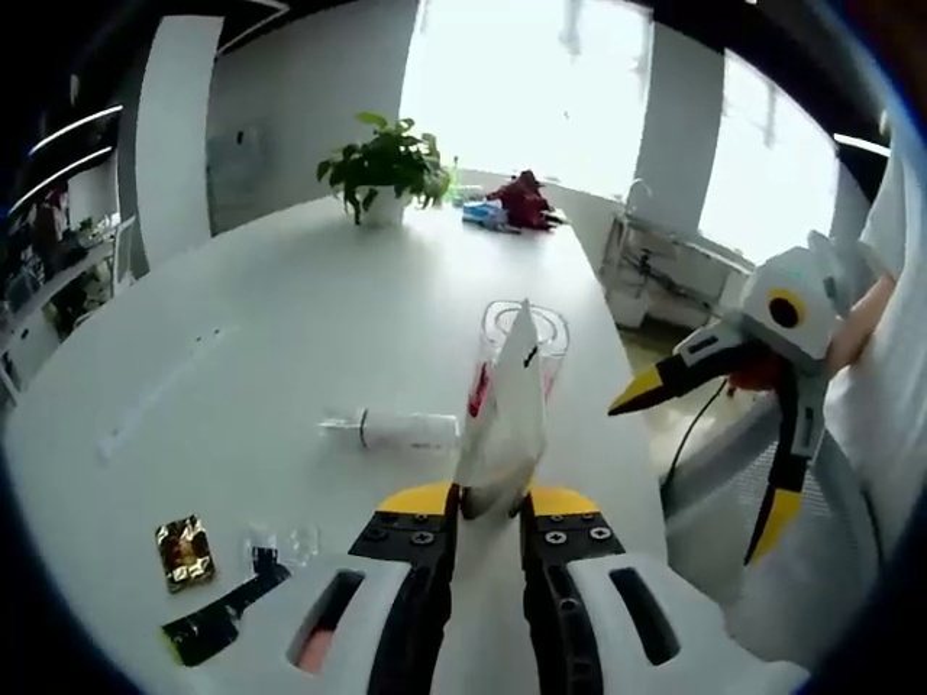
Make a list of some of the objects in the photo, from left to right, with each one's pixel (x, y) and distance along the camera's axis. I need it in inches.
- clear plastic wrapper: [293, 548], 6.4 in
- green potted plant: [377, 178], 27.4 in
- dark red cloth: [522, 199], 37.9 in

